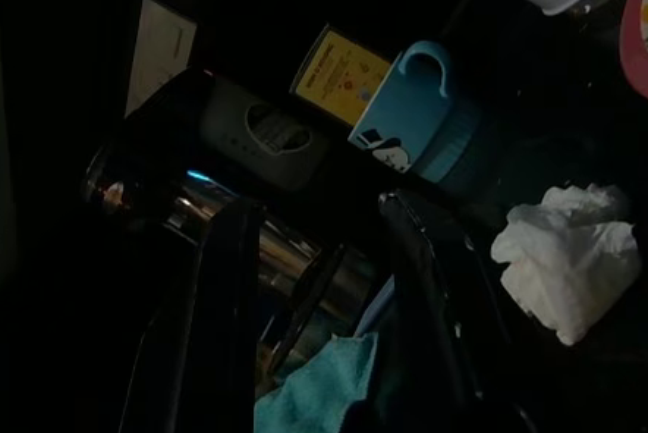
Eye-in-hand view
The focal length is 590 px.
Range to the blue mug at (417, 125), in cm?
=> Somewhere near 47.0 centimeters.
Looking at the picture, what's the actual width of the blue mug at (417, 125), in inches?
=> Just about 3.3 inches.
